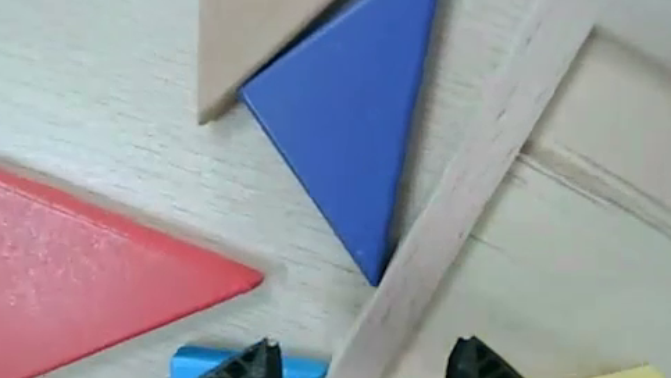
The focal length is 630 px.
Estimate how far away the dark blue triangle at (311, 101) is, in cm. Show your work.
Actual size ≈ 3.4 cm
Opposite edges: (242, 88), (411, 120)
Apparent size = sqrt((411 - 242)^2 + (120 - 88)^2) = 172 px
Depth = focal length * actual size / apparent size = 630 * 3.4 / 172 = 12.5 cm
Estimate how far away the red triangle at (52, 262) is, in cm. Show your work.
Actual size ≈ 4.6 cm
Opposite edges: (14, 166), (90, 355)
Apparent size = sqrt((90 - 14)^2 + (355 - 166)^2) = 204 px
Depth = focal length * actual size / apparent size = 630 * 4.6 / 204 = 14.2 cm
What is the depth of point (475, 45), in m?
0.124
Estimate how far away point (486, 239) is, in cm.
13.2
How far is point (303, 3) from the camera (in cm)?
12.1
